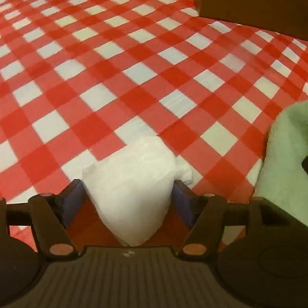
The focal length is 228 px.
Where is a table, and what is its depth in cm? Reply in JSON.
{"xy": [80, 64], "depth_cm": 25.0}
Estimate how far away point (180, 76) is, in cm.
24.0
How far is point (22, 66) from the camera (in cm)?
25.1
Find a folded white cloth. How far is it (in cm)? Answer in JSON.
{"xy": [134, 180], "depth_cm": 14.1}
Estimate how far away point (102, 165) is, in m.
0.152
